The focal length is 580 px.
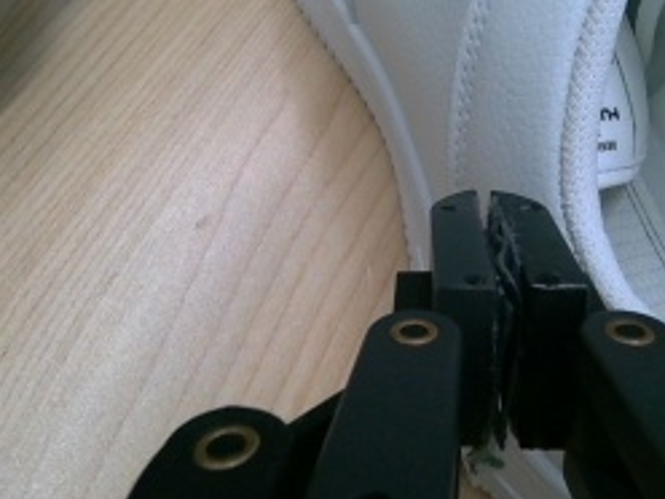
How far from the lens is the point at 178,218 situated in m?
0.167

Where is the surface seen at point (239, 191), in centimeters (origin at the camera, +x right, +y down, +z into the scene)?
(-2.6, -1.7, 17.3)

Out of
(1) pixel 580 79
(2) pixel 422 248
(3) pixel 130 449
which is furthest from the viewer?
(2) pixel 422 248

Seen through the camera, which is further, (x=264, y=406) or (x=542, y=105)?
(x=264, y=406)

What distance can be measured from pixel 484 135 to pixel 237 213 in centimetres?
7.8

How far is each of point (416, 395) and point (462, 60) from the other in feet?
0.279

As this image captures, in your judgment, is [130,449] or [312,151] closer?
[130,449]

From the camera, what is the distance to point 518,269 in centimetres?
8.3

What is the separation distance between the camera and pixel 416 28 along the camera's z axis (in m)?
0.147

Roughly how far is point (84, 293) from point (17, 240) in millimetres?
21

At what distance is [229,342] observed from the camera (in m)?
0.157

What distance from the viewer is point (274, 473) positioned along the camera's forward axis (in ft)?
0.192

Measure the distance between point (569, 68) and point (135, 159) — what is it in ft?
0.396

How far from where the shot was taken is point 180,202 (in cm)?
16.9

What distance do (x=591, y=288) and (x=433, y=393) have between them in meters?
0.033

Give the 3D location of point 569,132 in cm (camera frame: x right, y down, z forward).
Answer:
(4.4, -2.2, 10.2)

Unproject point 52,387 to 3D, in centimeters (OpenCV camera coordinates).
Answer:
(-6.4, 3.2, 14.7)

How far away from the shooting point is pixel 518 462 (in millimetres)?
122

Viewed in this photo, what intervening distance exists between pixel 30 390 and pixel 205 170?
70 mm

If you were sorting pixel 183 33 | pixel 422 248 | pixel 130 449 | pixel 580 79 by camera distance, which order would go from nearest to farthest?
pixel 580 79, pixel 130 449, pixel 422 248, pixel 183 33

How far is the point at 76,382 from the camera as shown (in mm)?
148

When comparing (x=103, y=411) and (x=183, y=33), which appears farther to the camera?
(x=183, y=33)

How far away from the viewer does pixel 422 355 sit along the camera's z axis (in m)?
0.069
